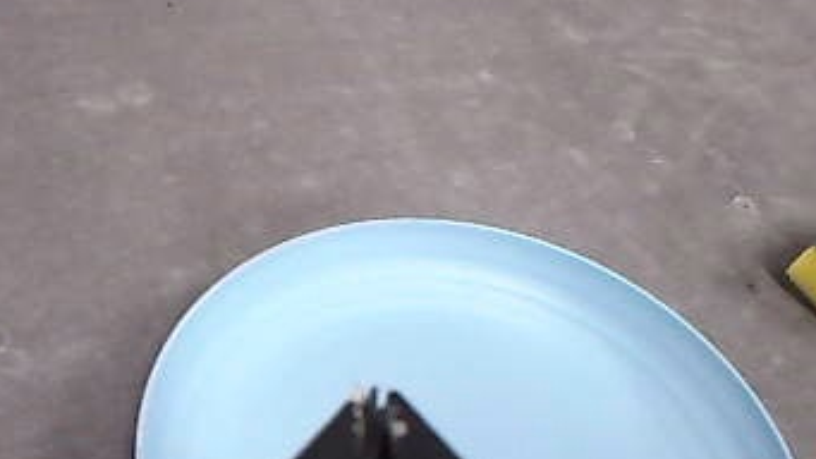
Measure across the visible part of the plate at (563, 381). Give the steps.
Actual size ~ 20.0 cm
Opposite edges: (151, 376), (787, 455)
Size in pixels = sqrt((787 - 151)**2 + (455 - 376)**2) = 641 px
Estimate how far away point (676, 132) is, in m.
0.529
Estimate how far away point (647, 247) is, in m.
0.455
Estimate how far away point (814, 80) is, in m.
0.592
